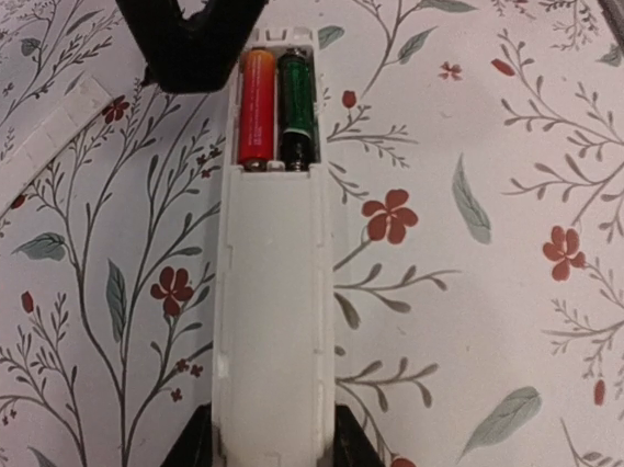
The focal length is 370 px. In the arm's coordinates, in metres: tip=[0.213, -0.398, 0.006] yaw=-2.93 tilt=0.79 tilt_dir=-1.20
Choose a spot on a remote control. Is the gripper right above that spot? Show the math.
Remote control: at (273, 335)
Where the gripper would land: (271, 421)
Gap right in the picture: about 0.003 m
Gap up in the picture: about 0.023 m
Picture right, in the arm's axes = (cos(yaw), sin(yaw)) = (cos(-2.93), sin(-2.93)) = (-0.978, -0.210)
Picture up, in the arm's axes = (-sin(yaw), cos(yaw)) = (0.210, -0.978)
Move = gap right * picture right + gap up * picture up = 0.003 * (-0.978, -0.210) + 0.023 * (0.210, -0.978) = (0.002, -0.023) m
Target = tip + move = (0.213, -0.398) + (0.002, -0.023) = (0.215, -0.421) m
Distance to move = sqrt(0.002^2 + (-0.023)^2) = 0.023 m
Lined up (within 0.02 m)? 0.023 >= 0.02, so no
